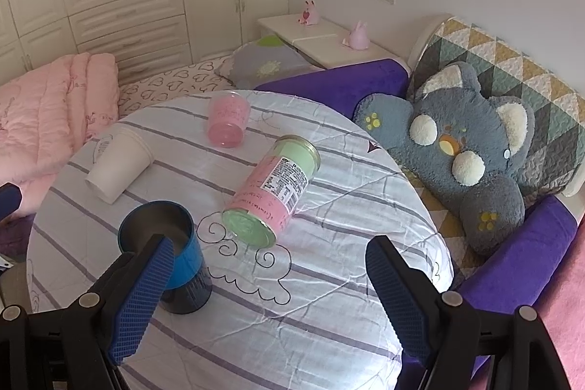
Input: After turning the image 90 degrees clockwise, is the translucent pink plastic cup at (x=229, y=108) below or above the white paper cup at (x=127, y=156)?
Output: Below.
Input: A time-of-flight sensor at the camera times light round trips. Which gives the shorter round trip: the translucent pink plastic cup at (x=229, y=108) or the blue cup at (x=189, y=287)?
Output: The blue cup.
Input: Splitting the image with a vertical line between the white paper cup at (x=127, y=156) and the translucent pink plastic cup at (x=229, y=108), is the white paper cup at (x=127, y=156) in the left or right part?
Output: Left.
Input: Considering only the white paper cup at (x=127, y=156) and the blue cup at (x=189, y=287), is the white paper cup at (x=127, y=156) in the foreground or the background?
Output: The background.
